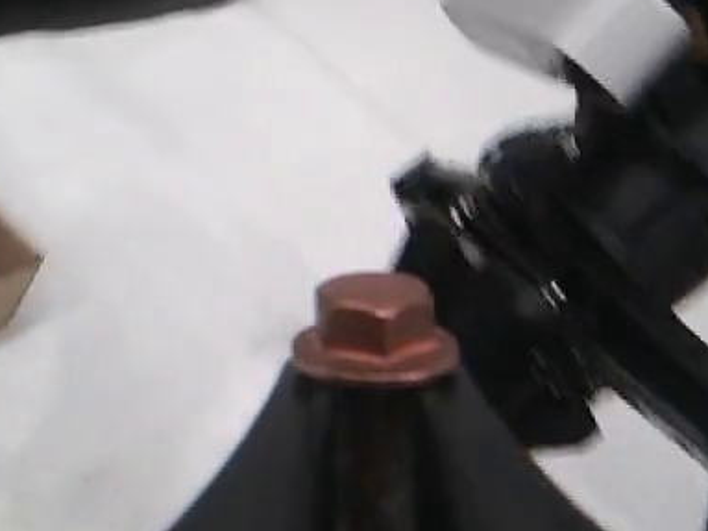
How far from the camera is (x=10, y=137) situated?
52.5cm

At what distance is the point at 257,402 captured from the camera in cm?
47.9

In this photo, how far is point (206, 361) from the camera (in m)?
0.481

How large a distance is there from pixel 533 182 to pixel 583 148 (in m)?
0.018

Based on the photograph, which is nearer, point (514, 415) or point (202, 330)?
point (514, 415)

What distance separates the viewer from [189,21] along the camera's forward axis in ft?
2.244

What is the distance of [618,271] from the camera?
254mm

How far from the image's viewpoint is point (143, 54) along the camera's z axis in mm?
632

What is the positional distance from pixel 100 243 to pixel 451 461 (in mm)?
439

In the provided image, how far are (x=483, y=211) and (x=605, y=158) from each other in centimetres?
4.2

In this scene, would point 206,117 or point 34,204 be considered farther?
point 206,117

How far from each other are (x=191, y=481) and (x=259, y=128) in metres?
0.279

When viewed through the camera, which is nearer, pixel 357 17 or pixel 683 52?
pixel 683 52

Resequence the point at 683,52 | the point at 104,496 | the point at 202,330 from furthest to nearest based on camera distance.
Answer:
1. the point at 202,330
2. the point at 104,496
3. the point at 683,52

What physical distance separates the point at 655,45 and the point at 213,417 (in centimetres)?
30.7

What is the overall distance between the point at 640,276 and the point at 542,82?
546 mm

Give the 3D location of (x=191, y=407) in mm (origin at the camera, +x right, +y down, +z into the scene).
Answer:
(-79, 69, 458)

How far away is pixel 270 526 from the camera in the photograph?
0.263 feet

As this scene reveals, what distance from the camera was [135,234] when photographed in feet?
1.700

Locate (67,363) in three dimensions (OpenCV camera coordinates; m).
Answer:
(-0.136, 0.046, 0.445)

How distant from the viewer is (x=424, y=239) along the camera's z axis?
0.291 meters

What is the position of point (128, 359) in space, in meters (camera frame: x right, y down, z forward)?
(-0.111, 0.046, 0.461)

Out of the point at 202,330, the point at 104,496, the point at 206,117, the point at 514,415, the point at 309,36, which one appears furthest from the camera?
the point at 309,36
